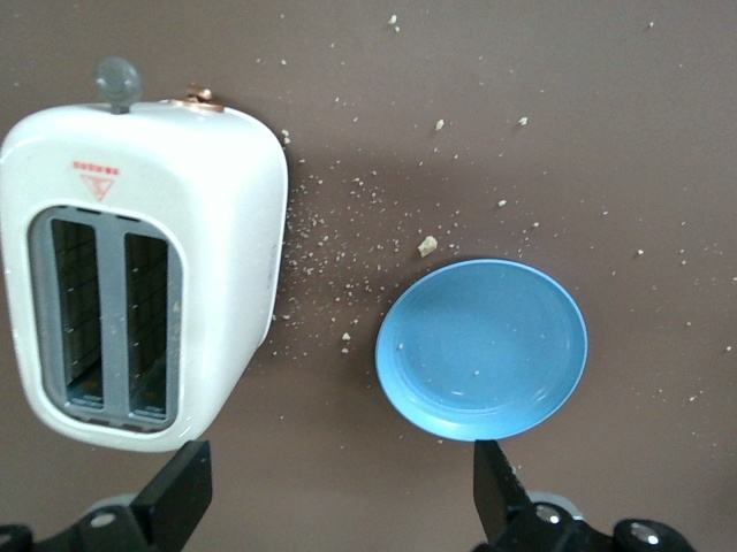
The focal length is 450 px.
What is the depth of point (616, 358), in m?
0.445
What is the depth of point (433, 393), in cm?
46.1
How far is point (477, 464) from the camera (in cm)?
14.3
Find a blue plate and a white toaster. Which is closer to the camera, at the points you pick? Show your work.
Blue plate: pixel (481, 345), depth ≈ 43.8 cm
White toaster: pixel (142, 215), depth ≈ 23.9 cm
Depths: 23.9 < 43.8
Closer to the camera: white toaster
